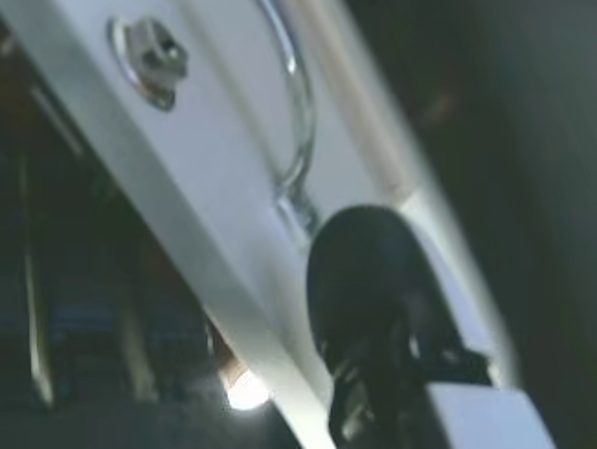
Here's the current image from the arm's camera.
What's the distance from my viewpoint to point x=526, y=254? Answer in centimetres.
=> Looks like 97 cm.
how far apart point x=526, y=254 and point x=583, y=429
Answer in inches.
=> Just about 14 in.
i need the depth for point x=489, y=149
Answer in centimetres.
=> Around 93 cm.
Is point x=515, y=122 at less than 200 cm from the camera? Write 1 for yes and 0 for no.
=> 1
